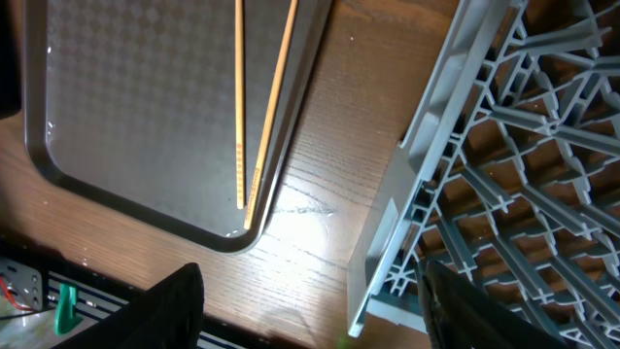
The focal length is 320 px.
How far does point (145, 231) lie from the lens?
38.8 cm

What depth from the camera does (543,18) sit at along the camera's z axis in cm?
24.8

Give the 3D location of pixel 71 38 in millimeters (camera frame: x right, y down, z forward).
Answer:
(-252, -144, 327)

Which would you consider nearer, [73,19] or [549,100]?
[549,100]

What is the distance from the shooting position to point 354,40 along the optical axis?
281mm

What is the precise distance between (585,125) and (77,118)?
0.50m

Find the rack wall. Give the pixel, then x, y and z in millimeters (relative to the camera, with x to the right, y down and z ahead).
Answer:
[426,146], at (77, -19, 210)

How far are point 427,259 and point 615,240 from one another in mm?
154

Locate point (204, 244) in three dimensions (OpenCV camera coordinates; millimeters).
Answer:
(-121, 80, 361)

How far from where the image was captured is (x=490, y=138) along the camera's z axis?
0.913ft

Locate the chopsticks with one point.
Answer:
(270, 107)

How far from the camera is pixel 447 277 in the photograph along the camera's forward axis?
81 millimetres

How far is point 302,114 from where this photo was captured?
309 mm

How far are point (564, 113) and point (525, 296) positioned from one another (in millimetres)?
177

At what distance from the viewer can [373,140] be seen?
0.30 meters

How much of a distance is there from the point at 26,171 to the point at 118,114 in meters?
0.17

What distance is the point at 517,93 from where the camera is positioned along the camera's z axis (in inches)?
10.00

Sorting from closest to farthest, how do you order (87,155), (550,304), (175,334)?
(175,334) → (550,304) → (87,155)

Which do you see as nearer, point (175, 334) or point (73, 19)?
point (175, 334)
